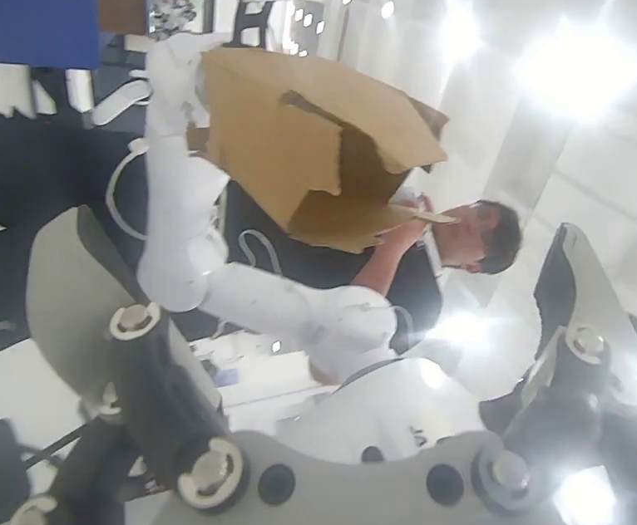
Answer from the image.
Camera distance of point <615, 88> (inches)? ~164 in
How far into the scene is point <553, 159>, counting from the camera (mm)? ~5064 mm
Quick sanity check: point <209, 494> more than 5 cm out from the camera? yes
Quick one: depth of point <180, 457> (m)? ~0.07 m
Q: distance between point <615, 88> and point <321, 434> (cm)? ~566 cm
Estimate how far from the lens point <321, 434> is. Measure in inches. ~19 in
